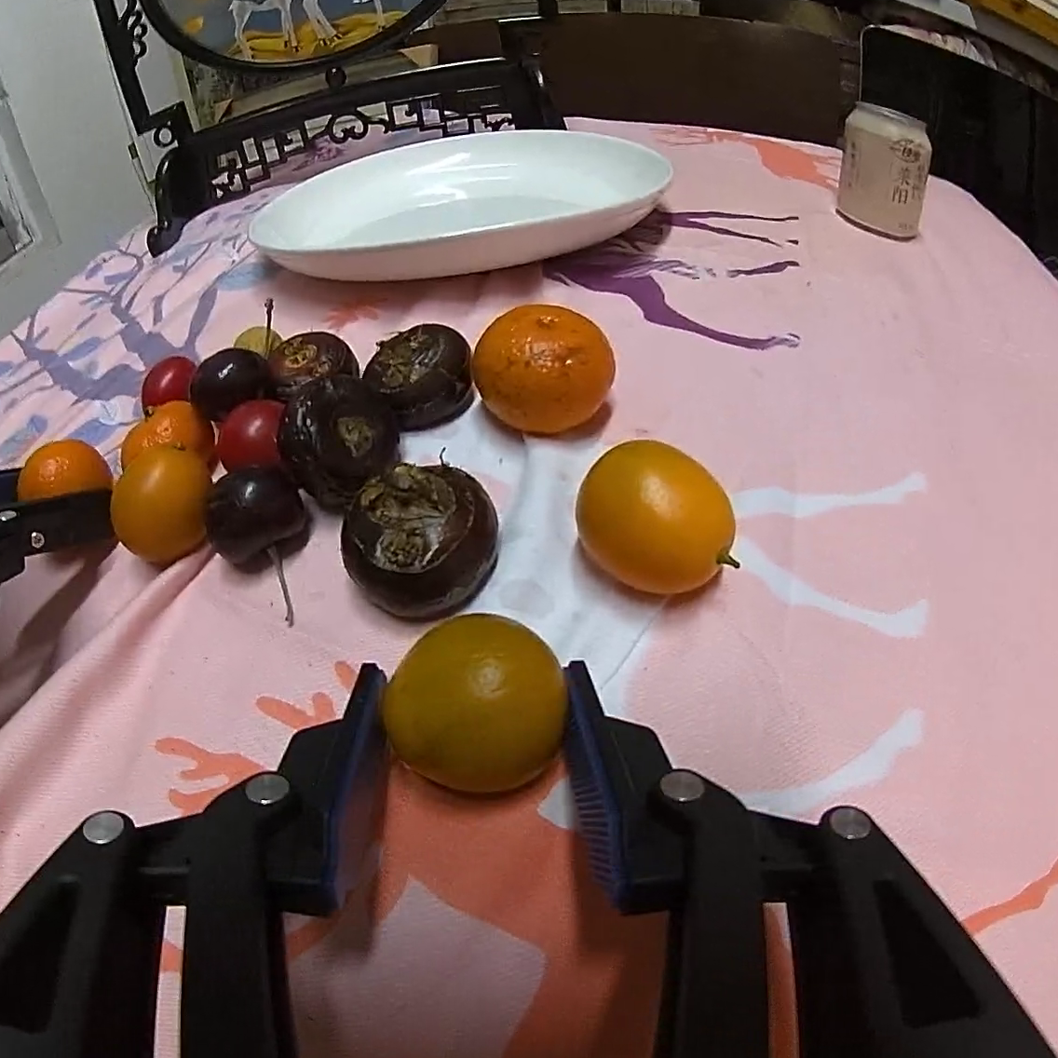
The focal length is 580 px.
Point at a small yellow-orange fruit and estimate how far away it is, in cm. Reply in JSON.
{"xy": [477, 701], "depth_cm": 9.9}
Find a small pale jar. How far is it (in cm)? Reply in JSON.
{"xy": [884, 171], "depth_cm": 24.2}
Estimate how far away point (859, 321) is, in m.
0.206
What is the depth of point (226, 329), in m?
0.270
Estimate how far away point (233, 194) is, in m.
0.459
